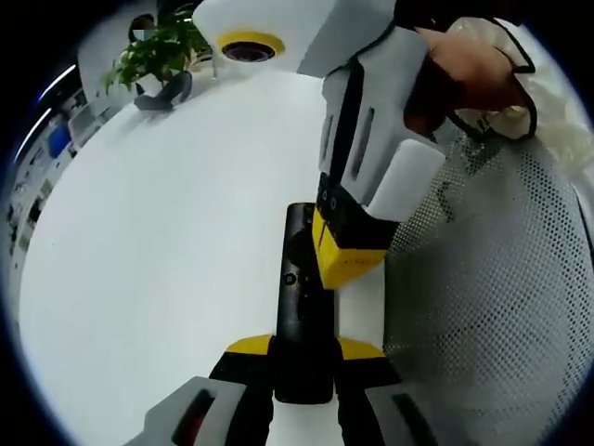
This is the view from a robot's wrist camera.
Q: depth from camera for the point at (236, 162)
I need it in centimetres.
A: About 21.0 centimetres from the camera.
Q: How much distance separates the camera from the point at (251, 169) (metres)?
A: The depth is 0.204 metres.
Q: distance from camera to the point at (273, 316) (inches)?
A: Around 5.2 inches.
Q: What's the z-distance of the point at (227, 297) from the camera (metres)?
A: Around 0.136 metres.
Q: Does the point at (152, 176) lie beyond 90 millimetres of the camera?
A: Yes.
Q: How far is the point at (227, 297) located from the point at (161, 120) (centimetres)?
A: roughly 45.2 centimetres
